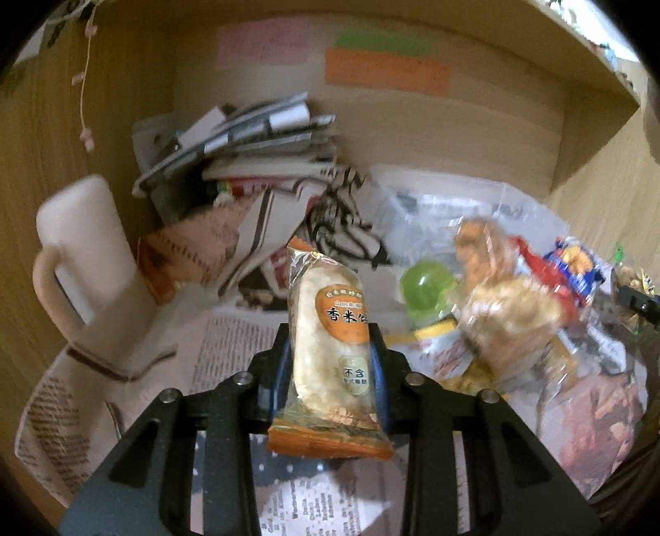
<question>I need the actual distance from the surface at 430,387 to the surface at 399,356, not the on-screen one. Measure in metres.</question>
<answer>Estimated: 0.02 m.</answer>
<question>I want to know how far the surface at 369,413 is from the surface at 337,462. Measure in metres.</question>
<answer>0.07 m or so.</answer>
<question>Compared with the surface at 477,206, is the surface at 430,387 closer to the camera?</question>
<answer>Yes</answer>
<question>Work out how far the surface at 274,63 is from the camera's viewpoint. Measure in metres.</question>
<answer>Looks like 0.29 m.</answer>
